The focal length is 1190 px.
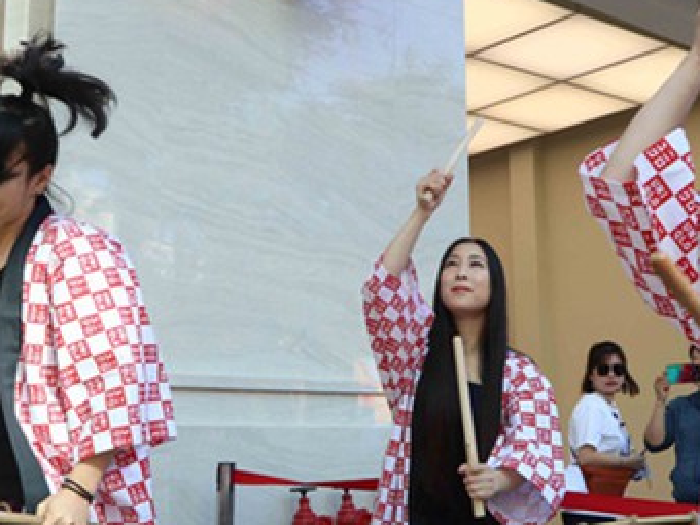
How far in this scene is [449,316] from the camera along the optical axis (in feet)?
11.1

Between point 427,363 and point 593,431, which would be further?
point 593,431

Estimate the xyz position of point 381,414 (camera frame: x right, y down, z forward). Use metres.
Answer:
(0.14, 0.64, 5.01)

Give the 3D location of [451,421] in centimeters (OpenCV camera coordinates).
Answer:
(27, 42, 315)

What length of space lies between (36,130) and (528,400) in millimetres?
1558

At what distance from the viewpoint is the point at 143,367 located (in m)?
2.34

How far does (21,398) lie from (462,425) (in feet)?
4.21

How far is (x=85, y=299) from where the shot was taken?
87.8 inches

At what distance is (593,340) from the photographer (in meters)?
10.4

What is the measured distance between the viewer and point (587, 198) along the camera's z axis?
1.92 m

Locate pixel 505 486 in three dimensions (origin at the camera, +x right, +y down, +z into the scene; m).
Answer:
(0.39, 0.56, 2.95)

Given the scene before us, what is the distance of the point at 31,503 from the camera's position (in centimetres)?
210

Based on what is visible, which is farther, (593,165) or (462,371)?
(462,371)

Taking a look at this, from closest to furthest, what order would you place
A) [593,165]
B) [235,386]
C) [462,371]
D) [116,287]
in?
[593,165] → [116,287] → [462,371] → [235,386]

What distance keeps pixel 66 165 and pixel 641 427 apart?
6834 mm

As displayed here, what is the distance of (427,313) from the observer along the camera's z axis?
11.5ft

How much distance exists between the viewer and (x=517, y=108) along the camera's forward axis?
10.0 metres

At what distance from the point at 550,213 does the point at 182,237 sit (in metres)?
6.97

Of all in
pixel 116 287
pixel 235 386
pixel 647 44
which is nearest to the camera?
pixel 116 287

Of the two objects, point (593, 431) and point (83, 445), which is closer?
point (83, 445)

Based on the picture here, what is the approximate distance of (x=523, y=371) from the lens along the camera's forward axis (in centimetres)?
334

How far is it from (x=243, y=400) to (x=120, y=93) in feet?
4.06

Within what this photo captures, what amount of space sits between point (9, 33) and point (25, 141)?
7.75 ft
